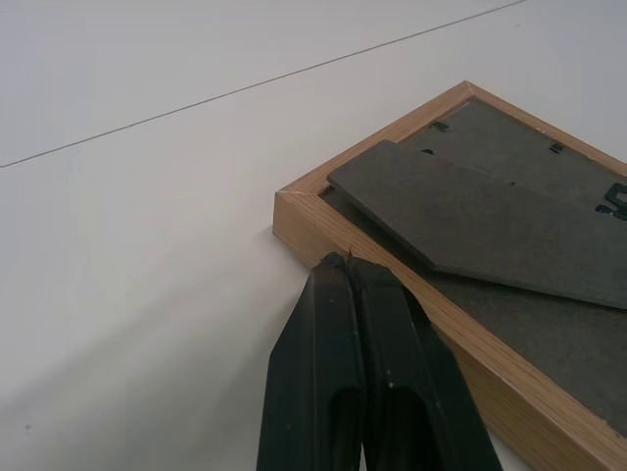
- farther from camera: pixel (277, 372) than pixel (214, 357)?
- no
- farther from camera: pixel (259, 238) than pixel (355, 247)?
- yes
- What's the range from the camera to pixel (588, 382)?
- 0.099 m
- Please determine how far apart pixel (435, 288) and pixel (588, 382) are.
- 0.045 m
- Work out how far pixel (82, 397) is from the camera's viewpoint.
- 0.099 m
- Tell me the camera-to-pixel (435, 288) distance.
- 0.107 m
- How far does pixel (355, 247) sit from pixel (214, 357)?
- 0.050 m
